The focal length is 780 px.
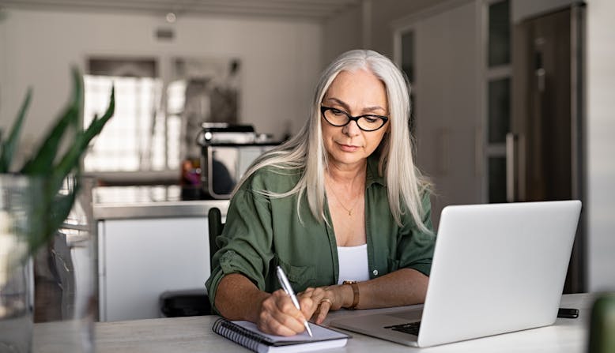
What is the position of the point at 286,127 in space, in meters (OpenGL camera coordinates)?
(-0.27, 0.63, -9.96)

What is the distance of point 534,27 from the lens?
470 cm

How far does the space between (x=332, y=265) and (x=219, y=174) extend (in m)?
1.45

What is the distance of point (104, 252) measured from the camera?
292 cm

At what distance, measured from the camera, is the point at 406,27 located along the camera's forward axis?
6906 millimetres

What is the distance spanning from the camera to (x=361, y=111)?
1.80m

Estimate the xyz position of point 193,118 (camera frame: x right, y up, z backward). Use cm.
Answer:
(-140, 72, -950)

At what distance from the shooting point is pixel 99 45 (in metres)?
9.15

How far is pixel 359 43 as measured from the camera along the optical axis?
8672mm

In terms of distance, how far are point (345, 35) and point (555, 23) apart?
480 cm

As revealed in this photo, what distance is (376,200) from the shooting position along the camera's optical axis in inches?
77.2

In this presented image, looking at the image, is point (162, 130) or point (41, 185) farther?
point (162, 130)

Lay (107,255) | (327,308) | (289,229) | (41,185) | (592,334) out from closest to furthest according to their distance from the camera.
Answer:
(592,334) → (41,185) → (327,308) → (289,229) → (107,255)

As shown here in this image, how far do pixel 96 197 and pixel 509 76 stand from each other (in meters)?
3.15

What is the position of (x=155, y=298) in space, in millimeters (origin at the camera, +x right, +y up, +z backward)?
(-589, -474, -3000)

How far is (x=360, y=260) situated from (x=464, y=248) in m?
0.71

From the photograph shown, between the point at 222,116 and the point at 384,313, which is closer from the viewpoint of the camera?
the point at 384,313

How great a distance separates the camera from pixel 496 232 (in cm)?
125

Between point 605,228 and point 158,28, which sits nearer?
point 605,228

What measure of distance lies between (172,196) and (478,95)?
3137 millimetres

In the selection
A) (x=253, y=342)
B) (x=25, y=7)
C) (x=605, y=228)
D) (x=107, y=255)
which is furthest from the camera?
(x=25, y=7)

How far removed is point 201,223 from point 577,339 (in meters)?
1.91

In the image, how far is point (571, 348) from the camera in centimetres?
128
